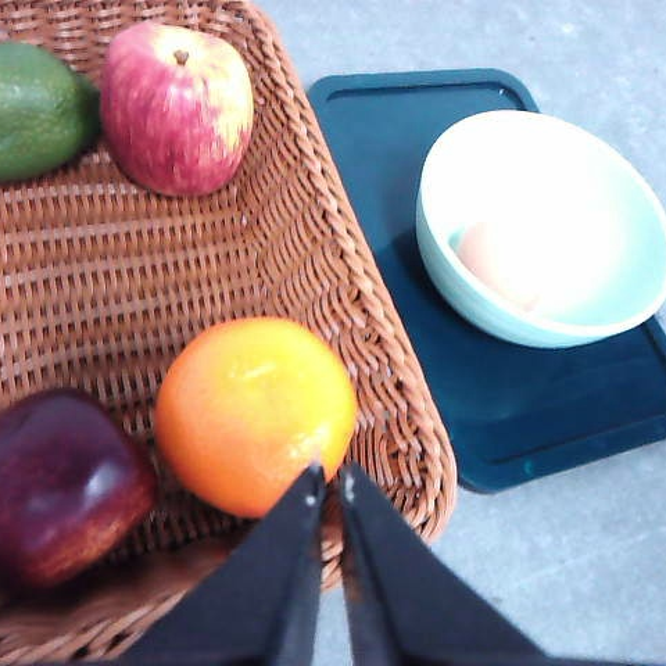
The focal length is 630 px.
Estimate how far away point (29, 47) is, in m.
0.281
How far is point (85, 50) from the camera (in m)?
0.323
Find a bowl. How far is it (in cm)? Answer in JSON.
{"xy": [522, 179], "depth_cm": 37.5}
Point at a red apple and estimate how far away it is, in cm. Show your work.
Location: (176, 90)
Edges: (161, 191), (189, 29)
Span in pixels = sqrt((189 - 161)**2 + (191 - 29)**2) = 164 px
Actual span ~ 7.6 cm
Distance from the camera = focal length * actual span / span in pixels = 630 * 7.6 / 164 = 29.2 cm
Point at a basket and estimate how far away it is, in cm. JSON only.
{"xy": [72, 276], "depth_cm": 29.3}
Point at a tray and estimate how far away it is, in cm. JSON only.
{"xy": [529, 412], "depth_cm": 33.1}
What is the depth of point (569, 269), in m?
0.367
